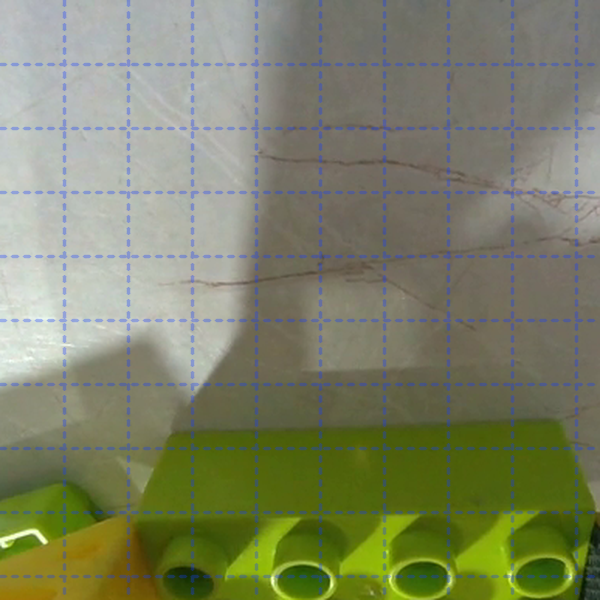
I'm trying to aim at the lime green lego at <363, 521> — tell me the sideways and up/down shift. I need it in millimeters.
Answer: left by 1 / up by 11
